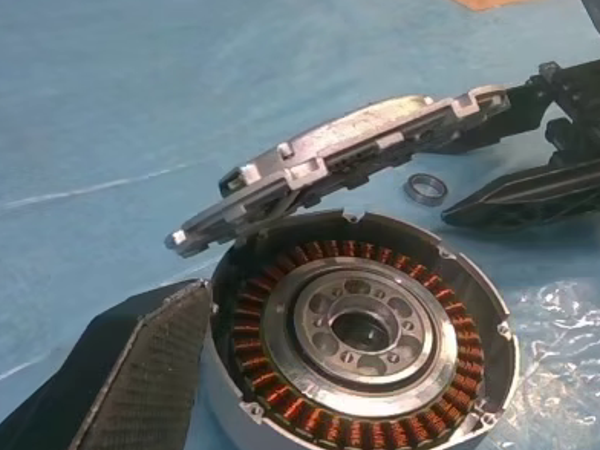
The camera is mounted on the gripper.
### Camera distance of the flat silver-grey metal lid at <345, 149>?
That's 14.1 centimeters.

